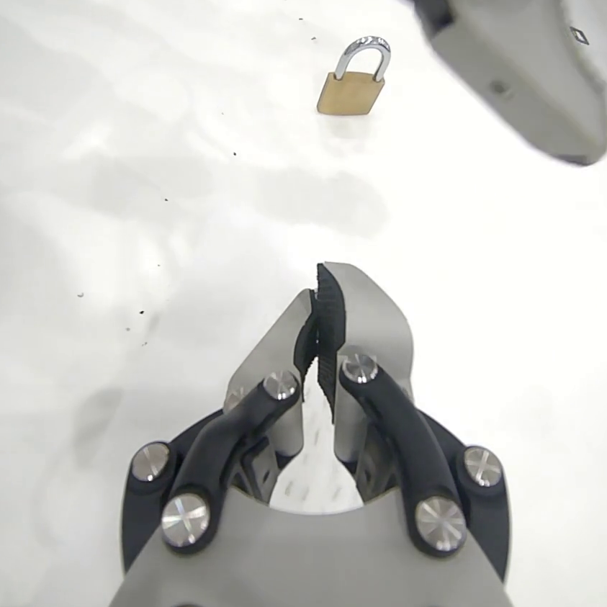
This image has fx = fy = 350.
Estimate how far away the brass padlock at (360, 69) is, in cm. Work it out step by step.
Physical size ≈ 6.0 cm
Endpoints: (338, 114), (377, 36)
Size in the image = √((377 − 338)² + (114 − 36)²) = 87 px
Depth = focal length × physical size / size in the image = 350 × 6.0 / 87 = 24.1 cm
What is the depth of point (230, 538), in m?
0.054
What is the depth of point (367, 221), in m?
0.252
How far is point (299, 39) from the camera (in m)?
0.293
